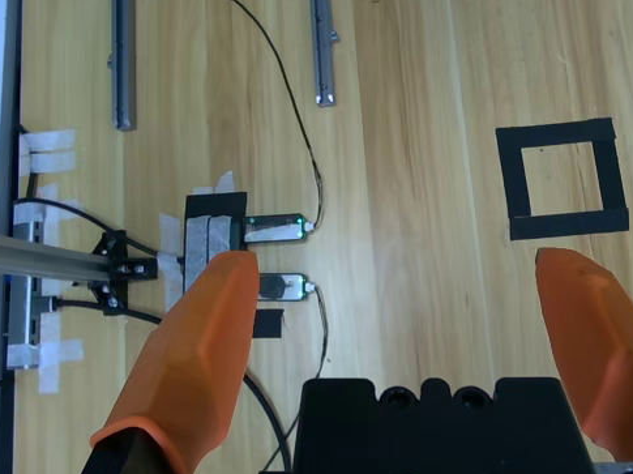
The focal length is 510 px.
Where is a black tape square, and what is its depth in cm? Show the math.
Position in the image: (597, 131)
Edges: (505, 185), (620, 174)
Size in the image = sqrt((620 - 505)^2 + (185 - 174)^2) = 116 px
Physical size: about 10.1 cm
Depth = focal length * physical size / size in the image = 510 * 10.1 / 116 = 44.4 cm
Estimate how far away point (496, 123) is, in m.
0.46
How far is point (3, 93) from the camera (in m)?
0.49
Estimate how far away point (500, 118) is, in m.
0.46
